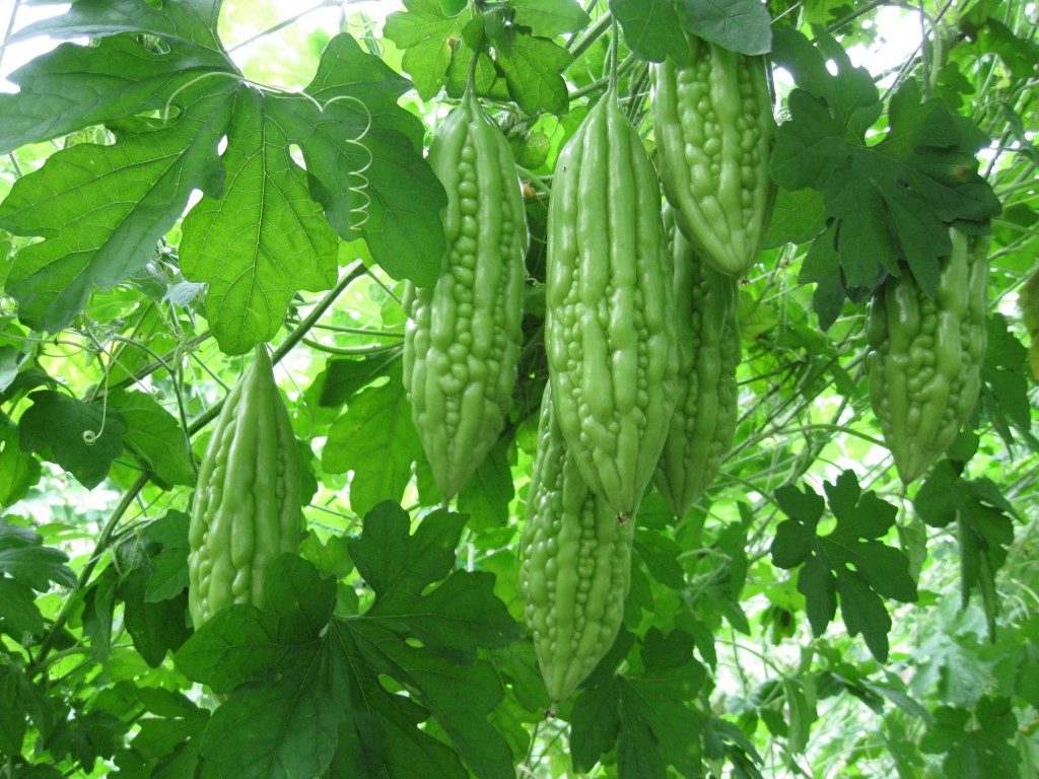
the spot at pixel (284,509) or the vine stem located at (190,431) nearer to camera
The spot at pixel (284,509).
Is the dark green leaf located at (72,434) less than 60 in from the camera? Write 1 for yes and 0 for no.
1
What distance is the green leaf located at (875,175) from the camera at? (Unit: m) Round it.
0.95 m.
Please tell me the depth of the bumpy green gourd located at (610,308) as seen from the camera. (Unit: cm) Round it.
87 cm.
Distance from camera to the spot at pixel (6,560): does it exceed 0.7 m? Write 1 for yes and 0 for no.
1
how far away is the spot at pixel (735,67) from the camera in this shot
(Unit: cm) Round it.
91 cm.
